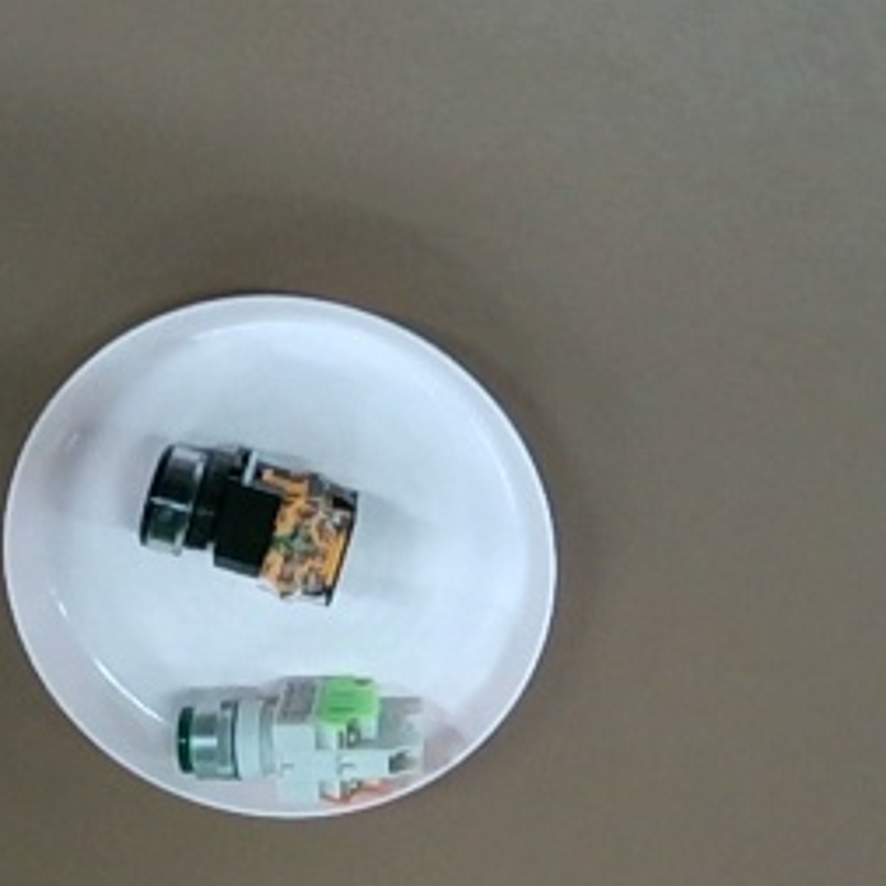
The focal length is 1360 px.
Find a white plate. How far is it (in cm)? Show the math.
Pixel: (435, 614)
Opposite edges: (5, 556), (551, 556)
Span in pixels = 551 − 5 = 546 px
Real span ≈ 18.0 cm
Depth = focal length × real span / span in pixels = 1360 × 18.0 / 546 = 44.8 cm
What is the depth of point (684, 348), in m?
0.44
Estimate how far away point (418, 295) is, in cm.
43.8
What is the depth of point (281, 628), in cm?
46.5
